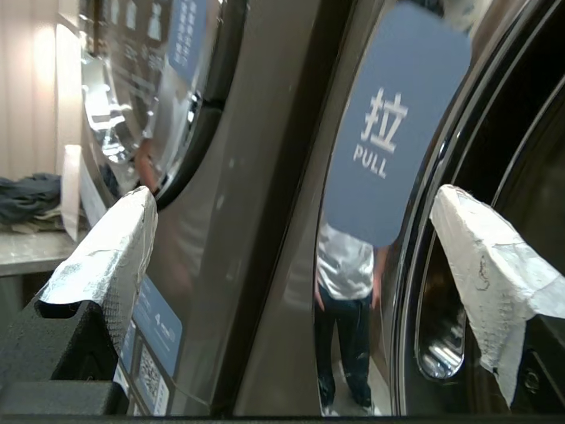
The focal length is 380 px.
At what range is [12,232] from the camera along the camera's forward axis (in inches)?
42.40

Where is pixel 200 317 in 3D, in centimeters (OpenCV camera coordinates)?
(-9.1, 11.7, 41.8)

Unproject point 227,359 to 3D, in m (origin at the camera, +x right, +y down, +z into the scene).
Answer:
(-0.063, 0.165, 0.425)

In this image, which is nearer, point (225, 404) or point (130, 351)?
point (225, 404)

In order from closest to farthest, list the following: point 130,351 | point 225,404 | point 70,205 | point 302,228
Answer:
point 302,228 → point 225,404 → point 130,351 → point 70,205

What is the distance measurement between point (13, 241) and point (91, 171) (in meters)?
0.540

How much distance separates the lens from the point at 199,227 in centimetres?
40.3

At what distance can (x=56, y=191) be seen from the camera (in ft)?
3.677

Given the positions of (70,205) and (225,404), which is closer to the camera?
(225,404)

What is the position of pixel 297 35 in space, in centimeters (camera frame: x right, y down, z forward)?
(1.1, -14.2, 30.8)

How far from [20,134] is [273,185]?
131.5 cm

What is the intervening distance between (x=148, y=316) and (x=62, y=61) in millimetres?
1080

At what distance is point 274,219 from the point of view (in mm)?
365

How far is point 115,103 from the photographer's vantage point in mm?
610

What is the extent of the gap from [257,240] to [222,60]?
0.564 feet

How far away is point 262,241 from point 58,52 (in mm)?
1224

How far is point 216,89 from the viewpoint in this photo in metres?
0.365

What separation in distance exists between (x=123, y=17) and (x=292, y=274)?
0.482 metres

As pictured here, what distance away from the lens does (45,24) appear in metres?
1.160

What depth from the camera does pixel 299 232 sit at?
0.874 ft

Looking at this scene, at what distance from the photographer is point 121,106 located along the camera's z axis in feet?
1.942

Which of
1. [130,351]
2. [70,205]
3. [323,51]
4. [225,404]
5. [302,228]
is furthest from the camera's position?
[70,205]

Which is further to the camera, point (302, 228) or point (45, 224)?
point (45, 224)
